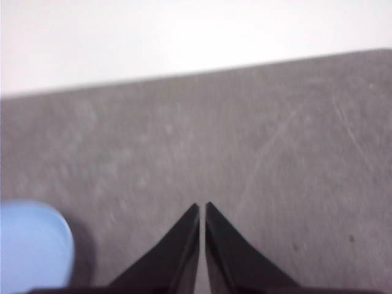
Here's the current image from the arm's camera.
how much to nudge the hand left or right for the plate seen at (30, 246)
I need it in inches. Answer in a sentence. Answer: With respect to the gripper tips, the lateral displacement of the plate seen at (30, 246) is 7 in to the left.
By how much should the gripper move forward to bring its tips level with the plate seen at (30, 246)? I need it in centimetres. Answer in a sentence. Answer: Along where the gripper points, the separation between its tips and the plate seen at (30, 246) is 12 cm.
